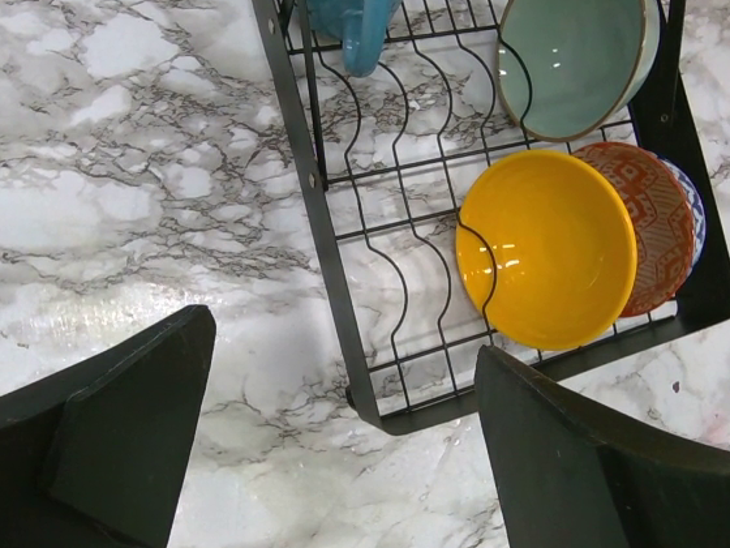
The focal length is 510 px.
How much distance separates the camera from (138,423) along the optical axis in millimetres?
104

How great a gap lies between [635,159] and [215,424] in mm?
307

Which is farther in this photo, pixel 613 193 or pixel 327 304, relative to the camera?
pixel 327 304

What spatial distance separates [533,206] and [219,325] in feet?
0.716

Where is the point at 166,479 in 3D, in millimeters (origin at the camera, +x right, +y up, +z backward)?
(-47, -49, -118)

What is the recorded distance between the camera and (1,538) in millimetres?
64

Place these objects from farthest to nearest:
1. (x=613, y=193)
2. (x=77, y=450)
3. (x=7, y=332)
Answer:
(x=7, y=332), (x=613, y=193), (x=77, y=450)

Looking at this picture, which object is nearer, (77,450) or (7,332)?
(77,450)

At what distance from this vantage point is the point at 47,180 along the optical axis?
31.4 centimetres

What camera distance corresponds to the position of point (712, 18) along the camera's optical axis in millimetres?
485

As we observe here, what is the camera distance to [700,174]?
14.74 inches

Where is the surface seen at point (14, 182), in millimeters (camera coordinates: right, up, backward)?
(-215, 56, -309)

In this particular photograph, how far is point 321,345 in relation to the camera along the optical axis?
35.0 centimetres

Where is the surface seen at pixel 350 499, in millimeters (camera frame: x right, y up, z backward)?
(-10, -155, -345)

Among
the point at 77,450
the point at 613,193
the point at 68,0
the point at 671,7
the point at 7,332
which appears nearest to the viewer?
the point at 77,450

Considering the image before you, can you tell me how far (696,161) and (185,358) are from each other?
390mm

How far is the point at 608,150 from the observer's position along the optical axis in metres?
0.322

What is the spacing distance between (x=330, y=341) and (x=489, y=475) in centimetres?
15.8

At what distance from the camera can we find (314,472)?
0.340m

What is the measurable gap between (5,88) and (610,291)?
15.11 inches

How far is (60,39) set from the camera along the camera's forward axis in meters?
0.325

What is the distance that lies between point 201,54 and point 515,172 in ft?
0.737

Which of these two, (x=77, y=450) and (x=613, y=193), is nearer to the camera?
(x=77, y=450)
